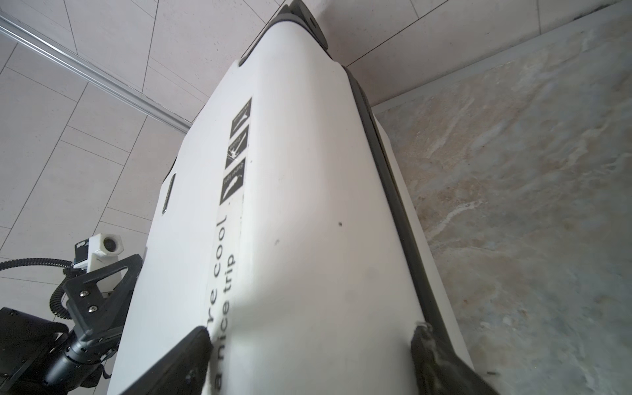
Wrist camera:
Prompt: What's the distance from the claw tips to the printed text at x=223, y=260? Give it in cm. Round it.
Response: 5 cm.

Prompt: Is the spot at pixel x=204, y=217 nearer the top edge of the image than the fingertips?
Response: Yes.

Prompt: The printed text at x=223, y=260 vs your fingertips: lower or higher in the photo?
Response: Higher.

